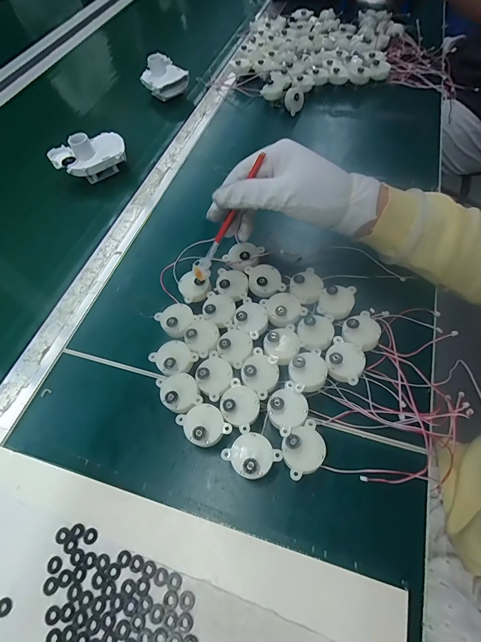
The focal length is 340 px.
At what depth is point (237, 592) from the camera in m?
0.229

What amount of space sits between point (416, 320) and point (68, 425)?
0.337m

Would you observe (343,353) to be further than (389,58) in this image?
No

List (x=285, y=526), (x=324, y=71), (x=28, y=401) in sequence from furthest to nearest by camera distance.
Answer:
(x=324, y=71) → (x=28, y=401) → (x=285, y=526)

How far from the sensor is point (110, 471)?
0.279 m

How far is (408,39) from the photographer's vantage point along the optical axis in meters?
0.567

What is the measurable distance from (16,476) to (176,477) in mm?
136

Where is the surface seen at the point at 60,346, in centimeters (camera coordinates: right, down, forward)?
(-18.6, 2.6, 34.8)

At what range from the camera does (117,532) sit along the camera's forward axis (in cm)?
25.4

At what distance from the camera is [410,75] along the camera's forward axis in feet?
1.788

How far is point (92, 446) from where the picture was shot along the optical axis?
29.2 centimetres

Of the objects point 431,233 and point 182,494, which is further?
point 431,233

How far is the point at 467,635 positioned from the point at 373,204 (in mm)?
369

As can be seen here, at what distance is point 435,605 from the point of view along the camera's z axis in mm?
296

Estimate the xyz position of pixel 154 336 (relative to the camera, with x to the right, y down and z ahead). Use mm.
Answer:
(-87, 15, 340)

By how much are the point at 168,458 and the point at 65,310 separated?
0.204 meters

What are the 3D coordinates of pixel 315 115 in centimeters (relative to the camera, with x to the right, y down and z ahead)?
(11.9, -32.3, 52.8)

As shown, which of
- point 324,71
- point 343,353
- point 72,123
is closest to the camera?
point 343,353

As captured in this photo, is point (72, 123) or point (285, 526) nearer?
point (285, 526)

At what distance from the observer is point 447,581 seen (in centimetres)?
29.3

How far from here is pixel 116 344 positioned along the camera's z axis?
343 millimetres

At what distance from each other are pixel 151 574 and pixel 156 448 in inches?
3.39

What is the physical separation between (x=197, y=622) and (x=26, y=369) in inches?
10.44
